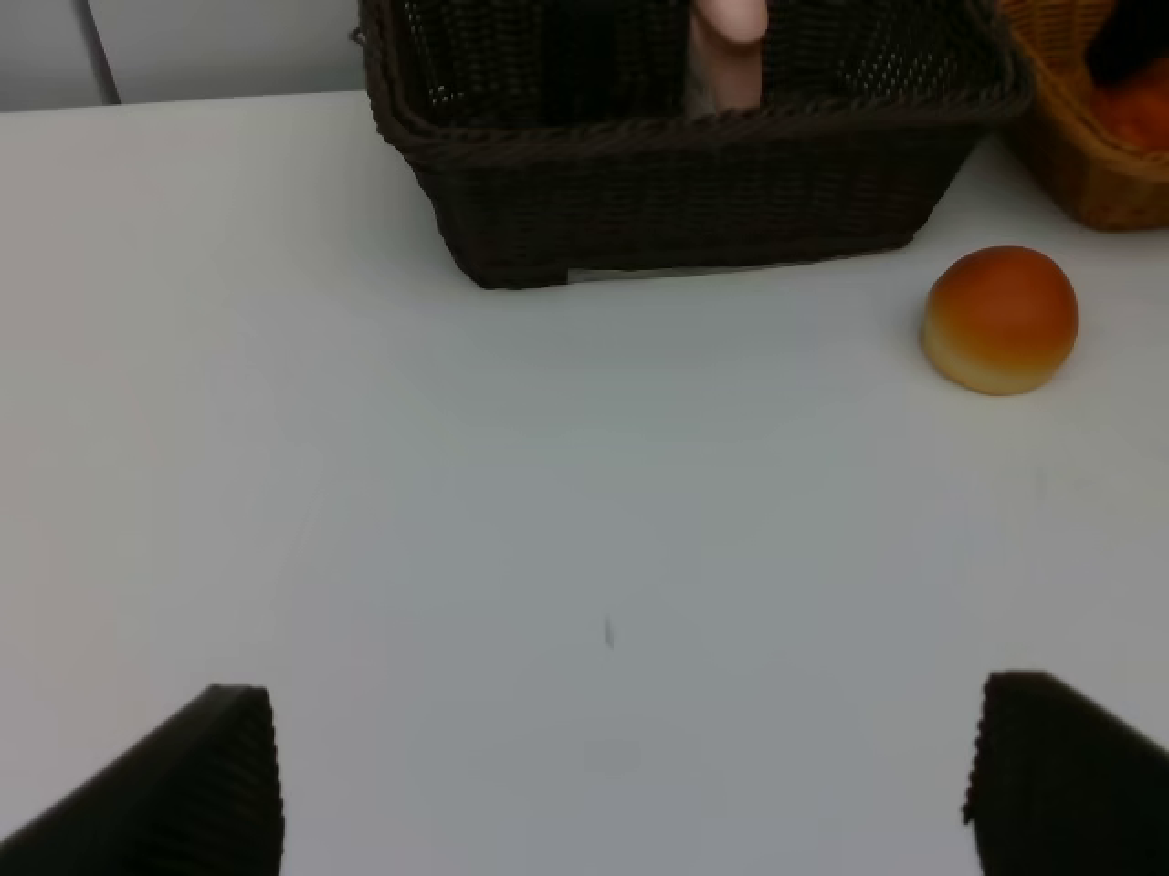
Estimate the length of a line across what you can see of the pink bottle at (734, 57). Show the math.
Real span ≈ 3.7 cm
Opposite edges: (690, 56), (760, 59)
Span in the image = sqrt((760 - 690)^2 + (59 - 56)^2) = 70 px
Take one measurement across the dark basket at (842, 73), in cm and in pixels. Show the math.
Real span ≈ 26.0 cm
Opposite edges: (391, 144), (974, 144)
Span in the image = 974 - 391 = 583 px
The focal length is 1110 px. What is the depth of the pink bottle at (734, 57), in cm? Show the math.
Depth = focal length * real span / span in the image = 1110 * 3.7 / 70 = 58.7 cm
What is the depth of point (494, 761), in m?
0.39
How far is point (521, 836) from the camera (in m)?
0.38
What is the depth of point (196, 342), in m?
0.52
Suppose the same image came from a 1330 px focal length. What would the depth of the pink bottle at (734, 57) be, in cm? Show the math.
Depth = focal length * real span / span in the image = 1330 * 3.7 / 70 = 70.3 cm
